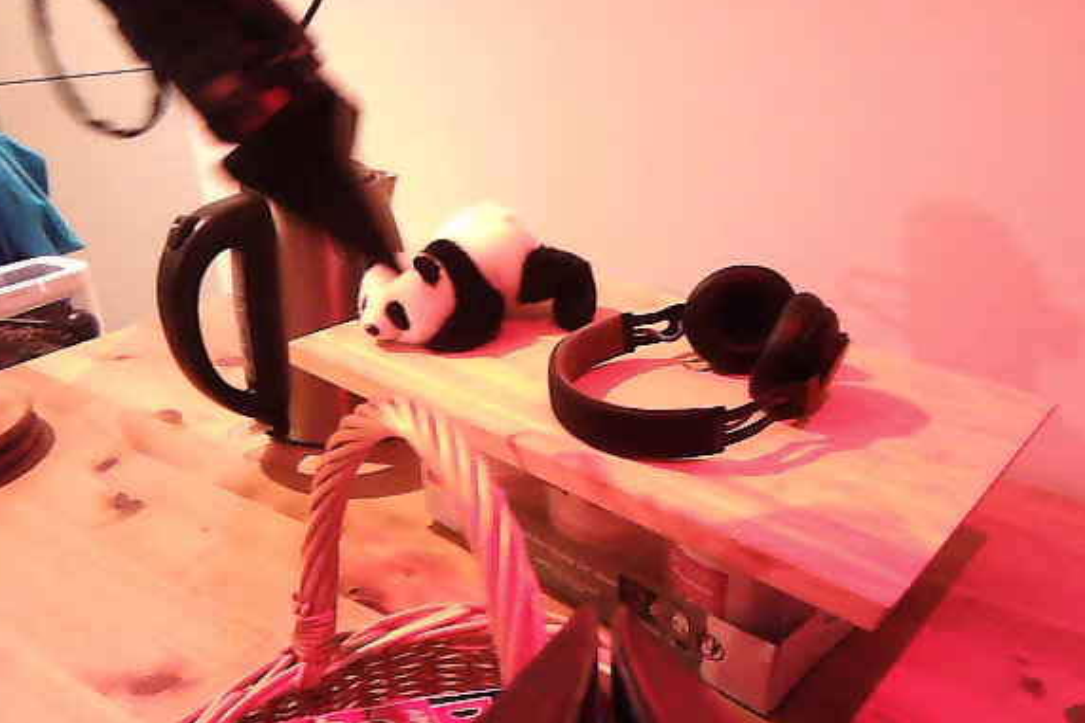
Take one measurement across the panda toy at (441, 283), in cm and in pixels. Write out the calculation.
True span ≈ 17.3 cm
Endpoints: (358, 300), (580, 256)
Span in pixels = sqrt((580 - 358)^2 + (300 - 256)^2) = 226 px
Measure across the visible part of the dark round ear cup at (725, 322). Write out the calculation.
True span ≈ 7.2 cm
Endpoints: (705, 359), (758, 265)
Span in pixels = sqrt((758 - 705)^2 + (359 - 265)^2) = 108 px
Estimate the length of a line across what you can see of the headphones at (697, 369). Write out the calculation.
True span ≈ 18.5 cm
Endpoints: (564, 425), (835, 313)
Span in pixels = sqrt((835 - 564)^2 + (425 - 313)^2) = 293 px
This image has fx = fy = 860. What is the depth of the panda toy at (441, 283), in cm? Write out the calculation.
Distance = focal length * true span / span in pixels = 860 * 17.3 / 226 = 65.8 cm
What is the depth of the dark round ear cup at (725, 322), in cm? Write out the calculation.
Distance = focal length * true span / span in pixels = 860 * 7.2 / 108 = 57.3 cm
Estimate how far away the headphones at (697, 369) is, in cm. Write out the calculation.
Distance = focal length * true span / span in pixels = 860 * 18.5 / 293 = 54.3 cm
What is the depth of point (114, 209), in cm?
180.6
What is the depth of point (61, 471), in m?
0.752
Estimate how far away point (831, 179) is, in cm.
75.5
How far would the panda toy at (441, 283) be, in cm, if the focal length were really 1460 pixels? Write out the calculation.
Distance = focal length * true span / span in pixels = 1460 * 17.3 / 226 = 111.8 cm
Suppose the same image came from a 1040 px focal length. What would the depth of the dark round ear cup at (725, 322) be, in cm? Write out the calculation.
Distance = focal length * true span / span in pixels = 1040 * 7.2 / 108 = 69.3 cm
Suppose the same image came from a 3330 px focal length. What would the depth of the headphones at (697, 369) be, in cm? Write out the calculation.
Distance = focal length * true span / span in pixels = 3330 * 18.5 / 293 = 210.3 cm
